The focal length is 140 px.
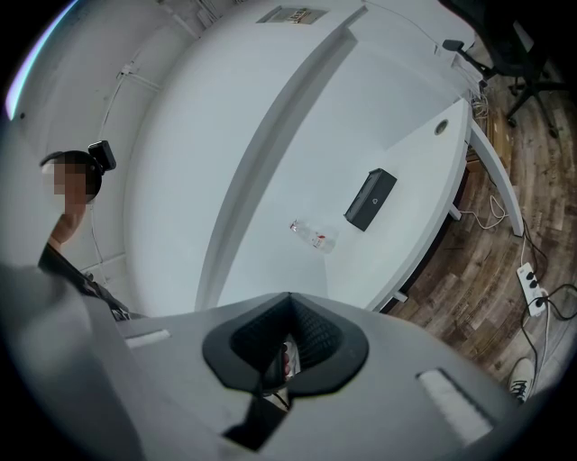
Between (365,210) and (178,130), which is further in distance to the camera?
(178,130)

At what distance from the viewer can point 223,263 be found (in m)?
1.034

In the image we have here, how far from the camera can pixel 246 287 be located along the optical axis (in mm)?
1038

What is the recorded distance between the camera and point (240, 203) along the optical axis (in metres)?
0.906

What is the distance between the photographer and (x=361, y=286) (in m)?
0.345

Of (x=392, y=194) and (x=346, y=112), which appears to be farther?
(x=346, y=112)

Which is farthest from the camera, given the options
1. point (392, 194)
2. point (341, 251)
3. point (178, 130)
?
point (178, 130)

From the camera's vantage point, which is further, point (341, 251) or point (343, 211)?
point (343, 211)

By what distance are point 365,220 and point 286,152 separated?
0.620 metres

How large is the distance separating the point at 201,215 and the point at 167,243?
0.522 metres

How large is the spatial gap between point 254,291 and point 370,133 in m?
1.395

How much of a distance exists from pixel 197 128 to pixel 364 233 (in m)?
1.177

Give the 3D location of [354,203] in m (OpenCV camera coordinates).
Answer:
(0.285, -0.107, 0.560)

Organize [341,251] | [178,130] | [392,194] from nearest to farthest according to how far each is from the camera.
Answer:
[392,194]
[341,251]
[178,130]

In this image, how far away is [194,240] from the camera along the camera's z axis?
0.849 meters

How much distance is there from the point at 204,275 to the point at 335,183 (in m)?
1.177

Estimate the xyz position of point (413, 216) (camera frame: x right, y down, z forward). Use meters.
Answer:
(0.311, -0.030, 0.273)

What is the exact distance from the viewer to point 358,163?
28.40 inches

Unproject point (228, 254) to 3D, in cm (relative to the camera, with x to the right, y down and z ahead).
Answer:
(-48.1, 20.5, 100.5)

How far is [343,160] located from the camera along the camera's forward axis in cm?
73.4

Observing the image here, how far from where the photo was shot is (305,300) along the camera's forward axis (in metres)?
0.091

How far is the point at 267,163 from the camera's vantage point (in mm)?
820

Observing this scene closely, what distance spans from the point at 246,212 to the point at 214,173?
0.327 meters
